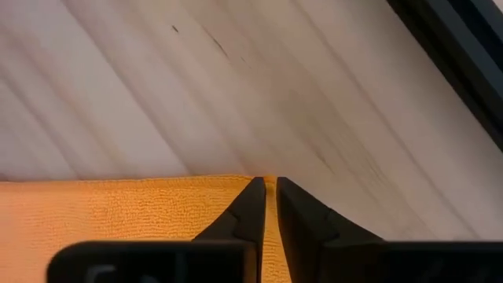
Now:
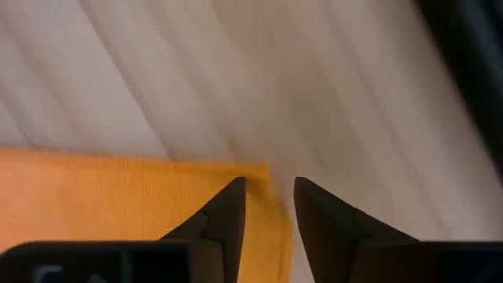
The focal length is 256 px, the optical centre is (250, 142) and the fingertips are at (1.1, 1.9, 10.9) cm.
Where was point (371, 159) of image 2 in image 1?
[377, 161]
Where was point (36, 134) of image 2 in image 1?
[80, 167]
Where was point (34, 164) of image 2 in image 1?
[81, 192]
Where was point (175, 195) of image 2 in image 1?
[197, 207]
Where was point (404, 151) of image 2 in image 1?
[409, 150]
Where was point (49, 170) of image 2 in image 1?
[93, 195]
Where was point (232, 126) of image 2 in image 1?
[243, 143]
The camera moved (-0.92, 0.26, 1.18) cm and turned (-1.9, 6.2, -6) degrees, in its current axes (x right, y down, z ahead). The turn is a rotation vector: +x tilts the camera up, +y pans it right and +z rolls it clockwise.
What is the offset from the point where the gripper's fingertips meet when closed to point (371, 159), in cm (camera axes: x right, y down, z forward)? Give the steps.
Same point in image 1: (377, 161)
Lens distortion: small
Corrected for the turn = (377, 161) rotated by (1.9, -6.2, 6) degrees = (342, 163)
Shift in x = 342 − 371 = -29 px
Pixels from centre = 342 − 250 = 92 px
Depth = (focal length × move right − pixels from centre × move ahead) / shift = (256 × (-0.92) − 92 × 1.18) / (-29) = (-235.52 − 108.56) / (-29) = -344.08 / (-29) = 11.9 cm
Right of the camera = (x − centre x) × depth / focal length = (371 − 250) × 11.9 / 256 = 5.6 cm
Down from the camera = (y − centre y) × depth / focal length = (159 − 142) × 11.9 / 256 = 0.8 cm
From the fingertips = (right, down, depth) − fingertips = (5.6, 0.8, 11.9) − (1.1, 1.9, 10.9) = (4.5, -1.1, 1.0) cm
Between the fingers? maybe
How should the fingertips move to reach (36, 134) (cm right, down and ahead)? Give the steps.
Same point in image 1: (80, 167)
Lens distortion: small
Corrected for the turn = (80, 167) rotated by (1.9, -6.2, 6) degrees = (36, 139)
Shift in y = 139 − 134 = 5 px, too small to triangulate
Depth by eye ≈ 12.3 cm
Right of the camera = (x − centre x) × depth / focal length = (36 − 250) × 12.3 / 256 = -10.3 cm
Down from the camera = (y − centre y) × depth / focal length = (134 − 142) × 12.3 / 256 = -0.4 cm
From the fingertips = (right, down, depth) − fingertips = (-10.3, -0.4, 12.3) − (1.1, 1.9, 10.9) = (-11.4, -2.3, 1.4) cm
Between the fingers? no
